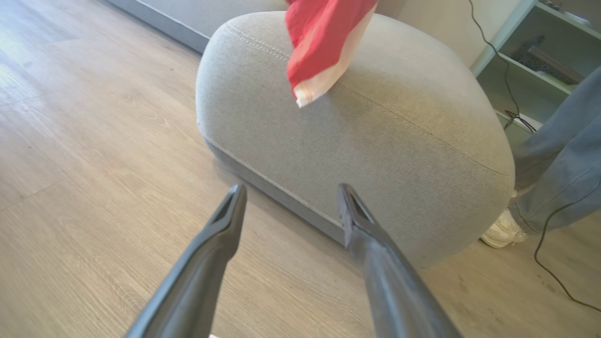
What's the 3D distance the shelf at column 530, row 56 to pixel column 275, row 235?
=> 1585 millimetres
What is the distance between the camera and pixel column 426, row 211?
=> 333 millimetres
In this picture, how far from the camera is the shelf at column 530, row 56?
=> 1132 millimetres
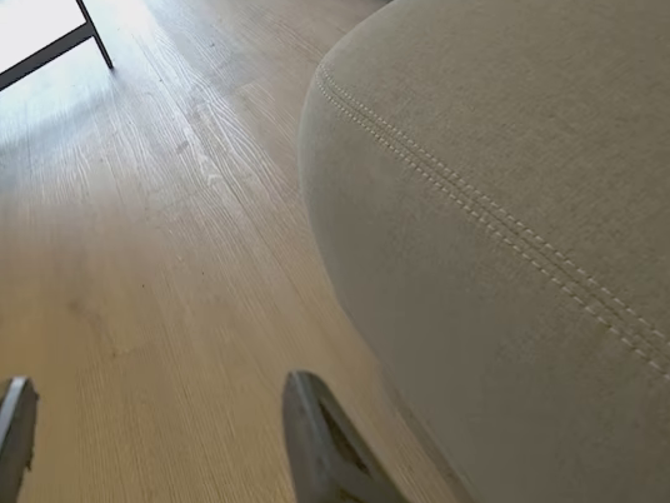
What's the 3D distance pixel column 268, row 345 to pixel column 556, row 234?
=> 505 millimetres
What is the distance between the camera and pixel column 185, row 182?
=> 1077 millimetres
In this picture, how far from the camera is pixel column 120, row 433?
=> 701 millimetres
